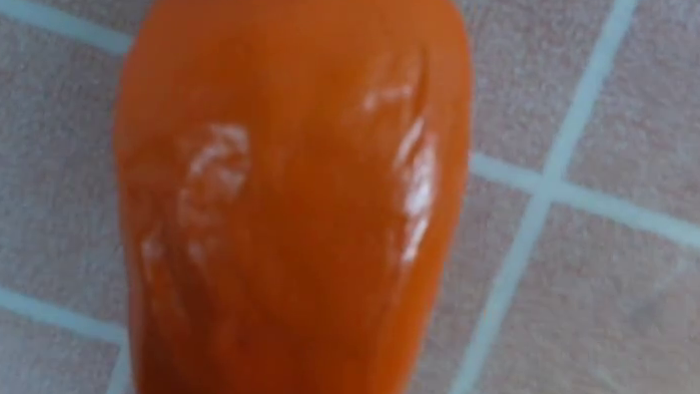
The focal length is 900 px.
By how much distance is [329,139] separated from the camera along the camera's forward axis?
82mm

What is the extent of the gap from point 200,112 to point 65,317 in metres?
0.058

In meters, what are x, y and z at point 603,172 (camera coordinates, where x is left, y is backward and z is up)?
(-0.035, -0.131, 0.003)

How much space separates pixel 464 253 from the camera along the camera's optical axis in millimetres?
135

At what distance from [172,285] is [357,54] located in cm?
2.7

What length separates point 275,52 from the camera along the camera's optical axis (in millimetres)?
83

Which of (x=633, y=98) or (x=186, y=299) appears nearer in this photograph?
(x=186, y=299)

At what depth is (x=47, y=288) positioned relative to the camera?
4.98 inches

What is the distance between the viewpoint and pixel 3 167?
124 millimetres

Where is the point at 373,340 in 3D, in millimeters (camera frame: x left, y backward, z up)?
(-2, -87, -14)

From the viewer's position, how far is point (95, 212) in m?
0.128

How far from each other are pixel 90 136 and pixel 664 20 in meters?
0.080

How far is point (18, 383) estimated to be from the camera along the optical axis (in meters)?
0.128

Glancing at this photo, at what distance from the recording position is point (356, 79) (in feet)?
0.271

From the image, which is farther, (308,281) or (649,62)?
(649,62)

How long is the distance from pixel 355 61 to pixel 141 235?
26 mm

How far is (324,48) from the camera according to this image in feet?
0.273

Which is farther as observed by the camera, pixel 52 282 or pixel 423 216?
pixel 52 282

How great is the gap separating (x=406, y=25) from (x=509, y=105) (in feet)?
0.151

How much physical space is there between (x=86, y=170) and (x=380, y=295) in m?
0.059

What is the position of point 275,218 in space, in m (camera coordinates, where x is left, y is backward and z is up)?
(0.007, -0.083, -0.002)
